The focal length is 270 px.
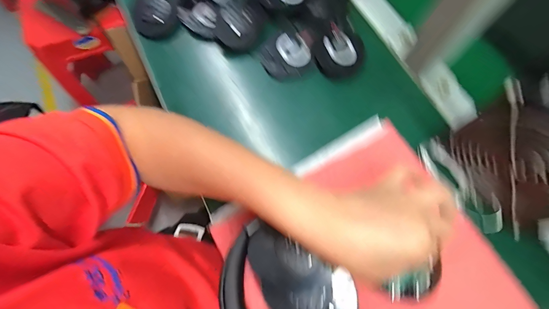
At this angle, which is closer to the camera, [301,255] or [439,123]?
[301,255]

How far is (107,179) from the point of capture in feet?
0.70

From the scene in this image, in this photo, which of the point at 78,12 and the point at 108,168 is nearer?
the point at 108,168

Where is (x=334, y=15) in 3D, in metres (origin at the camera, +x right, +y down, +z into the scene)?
(0.081, -0.188, 0.364)

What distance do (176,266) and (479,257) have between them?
0.29 metres

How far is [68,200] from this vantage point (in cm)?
18.7

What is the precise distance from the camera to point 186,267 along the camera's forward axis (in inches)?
11.14

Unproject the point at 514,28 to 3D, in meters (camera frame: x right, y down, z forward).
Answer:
(0.379, -0.198, 0.423)

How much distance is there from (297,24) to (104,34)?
2.012ft

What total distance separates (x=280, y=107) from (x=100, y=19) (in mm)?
650

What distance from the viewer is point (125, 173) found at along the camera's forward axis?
226 millimetres

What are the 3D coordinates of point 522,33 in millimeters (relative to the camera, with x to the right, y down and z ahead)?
(387, -188, 418)

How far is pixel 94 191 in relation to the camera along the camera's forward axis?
0.20 meters

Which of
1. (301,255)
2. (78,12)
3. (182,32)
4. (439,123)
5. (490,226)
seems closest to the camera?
(301,255)

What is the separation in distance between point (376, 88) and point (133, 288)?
334 mm

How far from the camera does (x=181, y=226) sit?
0.51 meters

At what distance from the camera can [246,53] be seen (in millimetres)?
354

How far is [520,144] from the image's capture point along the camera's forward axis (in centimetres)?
22.3

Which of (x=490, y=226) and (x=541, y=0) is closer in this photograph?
(x=490, y=226)

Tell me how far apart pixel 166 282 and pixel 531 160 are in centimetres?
33.0

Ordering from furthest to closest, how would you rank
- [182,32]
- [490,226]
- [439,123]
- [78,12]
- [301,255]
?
[78,12] > [182,32] > [439,123] > [490,226] > [301,255]

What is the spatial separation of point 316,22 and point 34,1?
0.78m

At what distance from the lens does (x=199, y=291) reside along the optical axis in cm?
27.9
